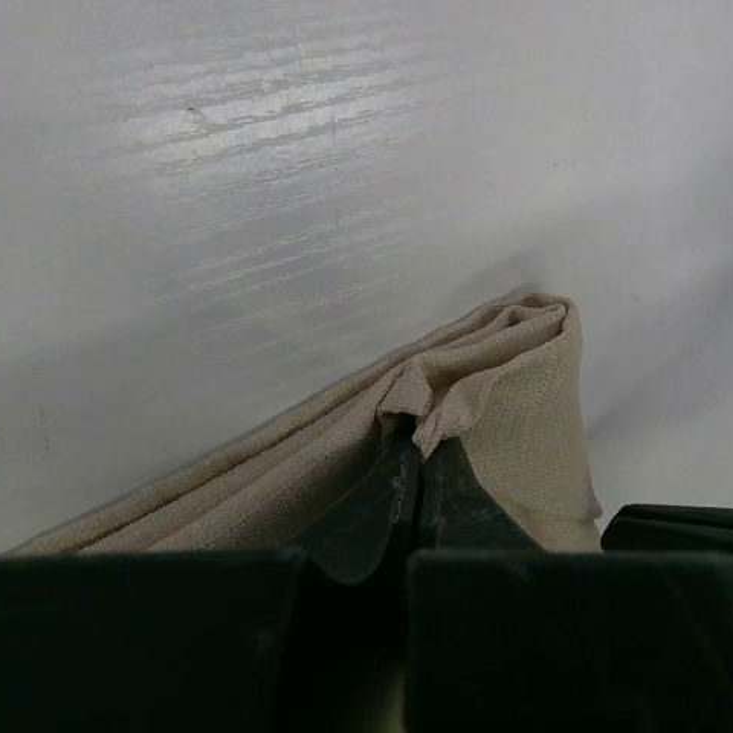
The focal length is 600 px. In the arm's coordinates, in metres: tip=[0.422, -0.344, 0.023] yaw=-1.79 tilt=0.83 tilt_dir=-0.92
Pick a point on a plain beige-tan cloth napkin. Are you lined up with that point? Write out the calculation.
Plain beige-tan cloth napkin: at (494, 381)
Going straight down, the gripper lands at: (411, 430)
Offset right in the image: about 0.012 m
Offset up in the image: about 0.015 m
Image right, in the arm's axes = (cos(yaw), sin(yaw)) = (cos(-1.79), sin(-1.79)) = (-0.217, -0.976)
Image up, in the arm's axes = (-sin(yaw), cos(yaw)) = (0.976, -0.217)
Move = offset right * image right + offset up * image up = 0.012 * (-0.217, -0.976) + 0.015 * (0.976, -0.217) = (0.012, -0.015) m
Target = tip + move = (0.422, -0.344) + (0.012, -0.015) = (0.434, -0.359) m
Distance to move = sqrt(0.012^2 + (-0.015)^2) = 0.019 m
Lined up (within 0.02 m)? 0.019 < 0.02, so yes
